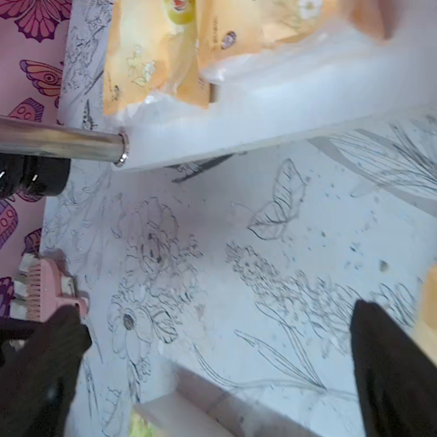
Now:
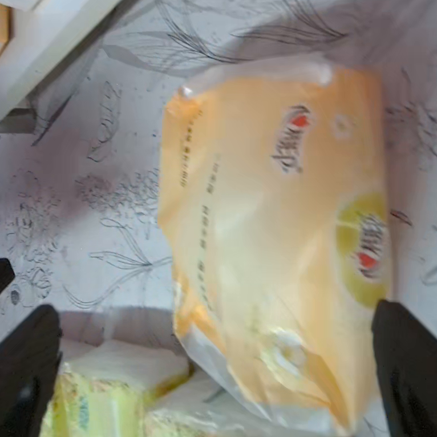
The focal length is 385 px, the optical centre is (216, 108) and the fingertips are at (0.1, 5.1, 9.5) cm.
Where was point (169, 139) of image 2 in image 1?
[435, 315]
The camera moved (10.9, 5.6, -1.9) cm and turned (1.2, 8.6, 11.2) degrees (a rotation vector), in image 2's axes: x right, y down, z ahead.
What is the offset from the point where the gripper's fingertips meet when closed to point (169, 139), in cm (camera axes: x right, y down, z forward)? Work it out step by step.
In image 1: (435, 315)
Lens distortion: small
With the camera's turn undone = (435, 315) rotated by (-1.2, -8.6, -11.2) degrees = (399, 271)
Parallax in x = 399 − 169 = 230 px
Pixels from centre = 399 − 216 = 183 px
Depth = (focal length × move right − pixels from centre × move ahead) ÷ parallax = (385 × 10.9 − 183 × (-1.9)) ÷ 230 = (4196.5 − (-347.7)) ÷ 230 = 4544.2 ÷ 230 = 19.8 cm
Right of the camera = (x − centre x) × depth ÷ focal length = (169 − 216) × 19.8 ÷ 385 = -2.4 cm
Down from the camera = (y − centre y) × depth ÷ focal length = (139 − 108) × 19.8 ÷ 385 = 1.6 cm
From the fingertips = (right, down, depth) − fingertips = (-2.4, 1.6, 19.8) − (0.1, 5.1, 9.5) = (-2.5, -3.5, 10.3) cm
Between the fingers? no
